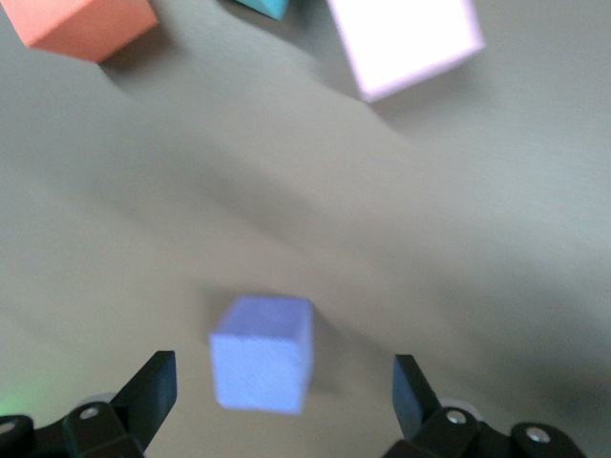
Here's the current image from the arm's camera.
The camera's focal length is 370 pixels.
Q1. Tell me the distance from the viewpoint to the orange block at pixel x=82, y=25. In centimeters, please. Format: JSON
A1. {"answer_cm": 22.1}

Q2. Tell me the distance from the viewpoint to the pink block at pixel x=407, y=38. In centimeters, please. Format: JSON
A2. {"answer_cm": 18.2}

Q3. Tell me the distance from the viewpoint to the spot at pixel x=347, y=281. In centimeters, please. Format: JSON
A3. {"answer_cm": 28.7}

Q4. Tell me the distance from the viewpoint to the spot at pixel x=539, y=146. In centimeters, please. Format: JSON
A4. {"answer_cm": 24.0}

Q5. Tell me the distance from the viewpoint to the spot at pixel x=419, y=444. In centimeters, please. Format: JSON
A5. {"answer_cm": 8.9}

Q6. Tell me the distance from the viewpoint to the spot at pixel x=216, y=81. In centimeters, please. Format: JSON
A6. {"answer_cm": 26.0}

